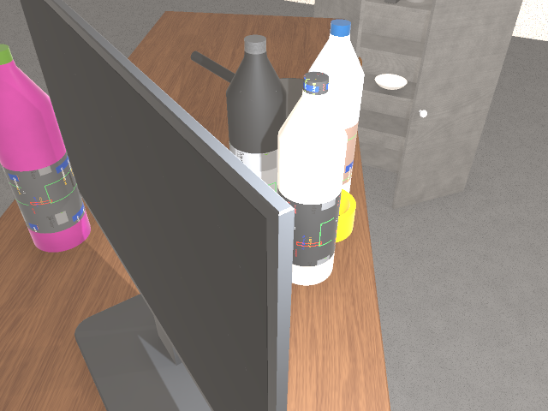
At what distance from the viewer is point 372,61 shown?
2137 millimetres

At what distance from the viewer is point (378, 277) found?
5.602 feet

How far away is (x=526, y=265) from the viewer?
5.762 ft

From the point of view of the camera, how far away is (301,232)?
25.96 inches

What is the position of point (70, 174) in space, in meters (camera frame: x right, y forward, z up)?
(-0.304, 0.737, 0.047)

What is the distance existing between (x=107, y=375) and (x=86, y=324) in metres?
0.090

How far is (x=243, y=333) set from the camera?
292mm

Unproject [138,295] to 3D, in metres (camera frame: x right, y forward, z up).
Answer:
(-0.192, 0.697, -0.128)

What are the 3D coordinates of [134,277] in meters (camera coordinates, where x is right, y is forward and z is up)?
(-0.162, 0.571, -0.084)

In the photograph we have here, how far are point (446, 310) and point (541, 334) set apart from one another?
0.297 metres

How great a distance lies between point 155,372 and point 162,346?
0.125ft

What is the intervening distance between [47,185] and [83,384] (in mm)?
284

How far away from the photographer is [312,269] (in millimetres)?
703

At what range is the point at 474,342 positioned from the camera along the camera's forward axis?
1.496 m

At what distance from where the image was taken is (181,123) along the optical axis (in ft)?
0.839

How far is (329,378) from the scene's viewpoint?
0.604 m

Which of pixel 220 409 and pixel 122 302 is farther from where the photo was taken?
pixel 122 302

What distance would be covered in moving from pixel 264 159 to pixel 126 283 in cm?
27.5

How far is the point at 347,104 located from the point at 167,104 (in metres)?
0.523
